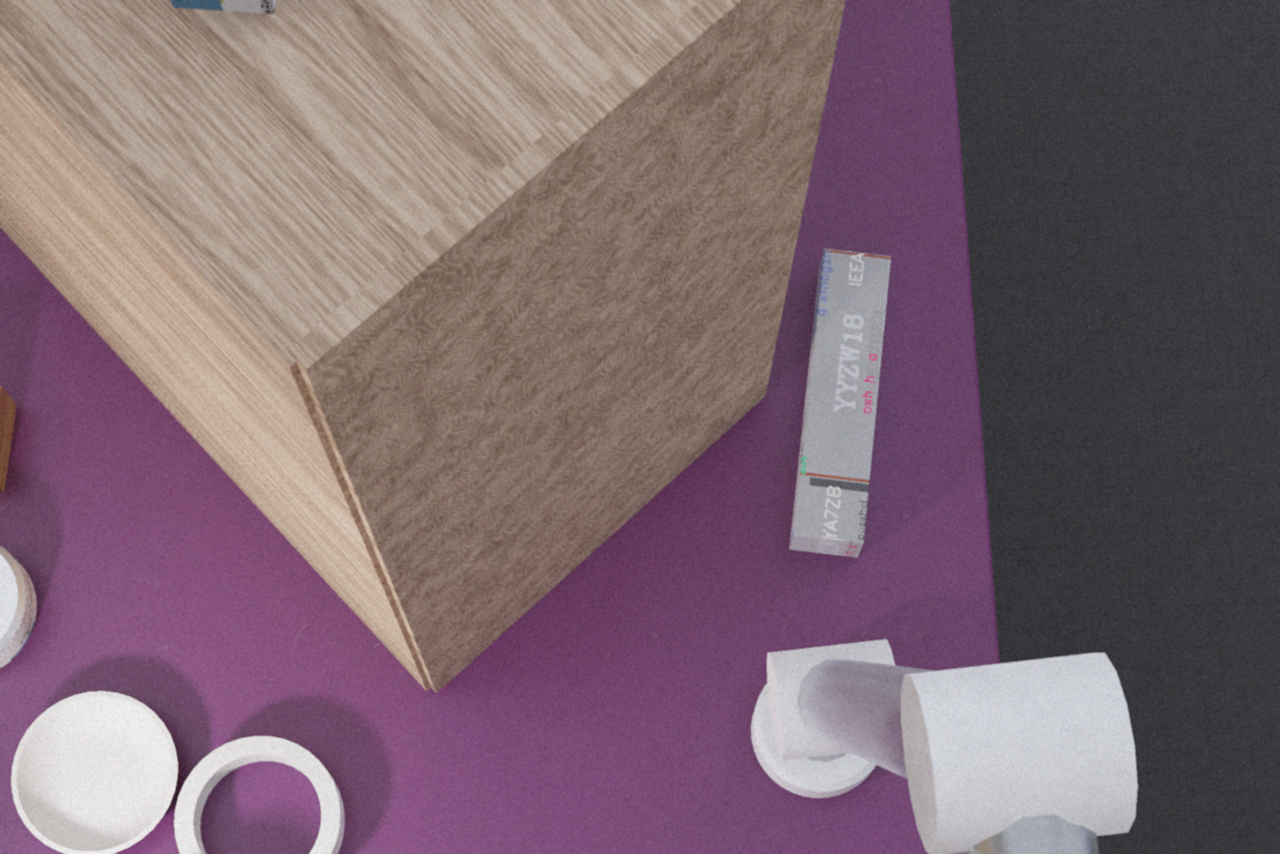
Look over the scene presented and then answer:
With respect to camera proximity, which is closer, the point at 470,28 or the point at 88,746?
the point at 470,28

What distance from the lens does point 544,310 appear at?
0.96 metres

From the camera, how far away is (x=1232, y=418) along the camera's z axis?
2.32m

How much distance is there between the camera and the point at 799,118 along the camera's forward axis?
1.02 m

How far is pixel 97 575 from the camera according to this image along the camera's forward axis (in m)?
1.41

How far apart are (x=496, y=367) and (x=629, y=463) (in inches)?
13.44

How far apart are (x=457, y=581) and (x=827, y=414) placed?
0.30 metres

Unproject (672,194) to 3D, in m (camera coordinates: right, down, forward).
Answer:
(0.014, -0.099, 0.968)

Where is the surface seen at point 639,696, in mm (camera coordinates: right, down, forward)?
(0, 165, 1388)

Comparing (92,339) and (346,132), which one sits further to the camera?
(92,339)

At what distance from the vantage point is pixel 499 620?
53.66 inches

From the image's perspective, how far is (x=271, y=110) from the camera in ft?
2.73

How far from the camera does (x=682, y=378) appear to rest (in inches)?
48.80

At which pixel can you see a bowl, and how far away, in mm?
(94, 773), 1367 mm

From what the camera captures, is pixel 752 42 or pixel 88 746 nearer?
pixel 752 42

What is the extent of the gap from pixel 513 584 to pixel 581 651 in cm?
10.0

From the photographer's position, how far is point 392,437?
935 millimetres

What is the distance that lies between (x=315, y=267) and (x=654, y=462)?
1.826 feet
